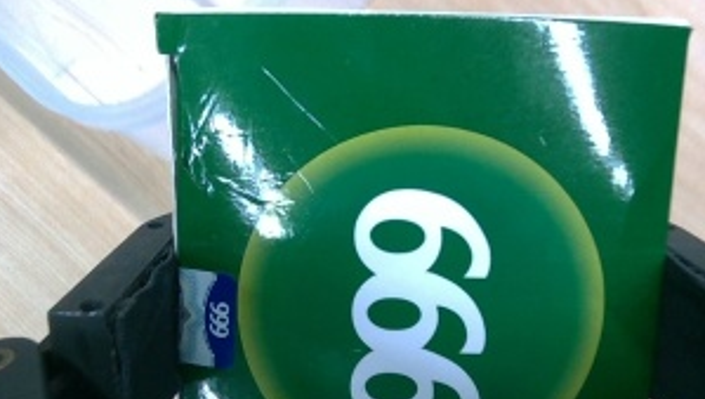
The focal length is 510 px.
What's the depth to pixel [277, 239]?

roughly 7.7 cm

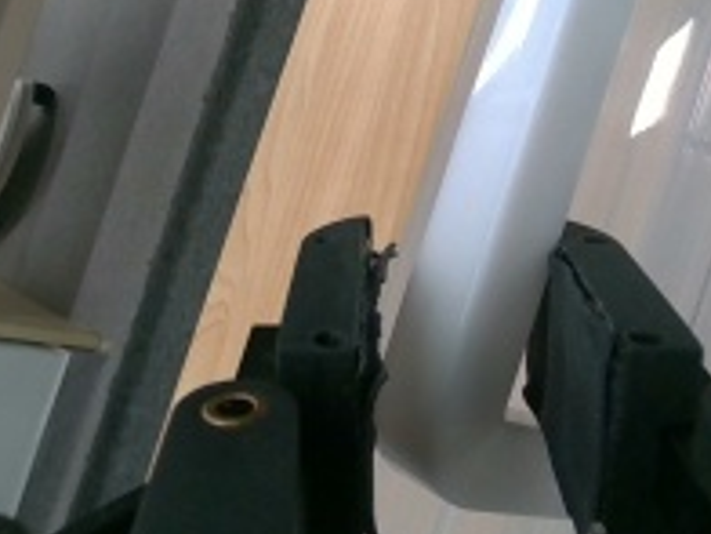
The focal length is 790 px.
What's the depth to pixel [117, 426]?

roughly 148.4 cm

